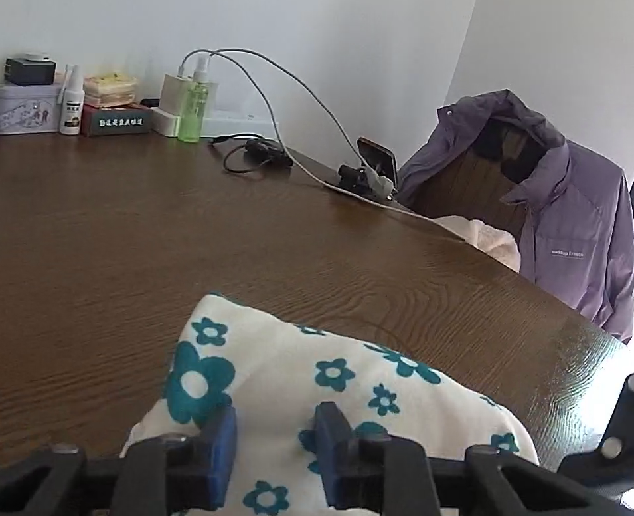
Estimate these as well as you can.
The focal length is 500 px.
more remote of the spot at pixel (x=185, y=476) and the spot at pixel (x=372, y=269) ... the spot at pixel (x=372, y=269)
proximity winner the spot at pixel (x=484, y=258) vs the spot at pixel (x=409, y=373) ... the spot at pixel (x=409, y=373)
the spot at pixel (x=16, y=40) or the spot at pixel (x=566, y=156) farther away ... the spot at pixel (x=566, y=156)
